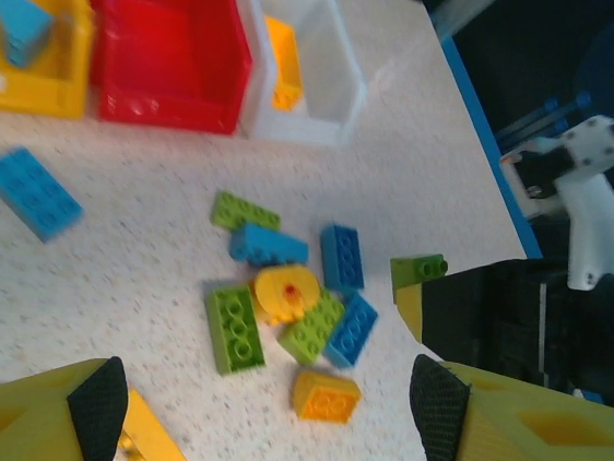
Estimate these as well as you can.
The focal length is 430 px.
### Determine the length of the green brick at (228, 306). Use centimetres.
around 6.2 centimetres

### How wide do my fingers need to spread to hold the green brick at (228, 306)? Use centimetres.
around 3.6 centimetres

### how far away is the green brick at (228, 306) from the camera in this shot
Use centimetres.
around 33.2 centimetres

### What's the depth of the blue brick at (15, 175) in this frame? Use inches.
around 11.4 inches

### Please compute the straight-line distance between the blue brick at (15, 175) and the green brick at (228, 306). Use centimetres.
around 17.8 centimetres

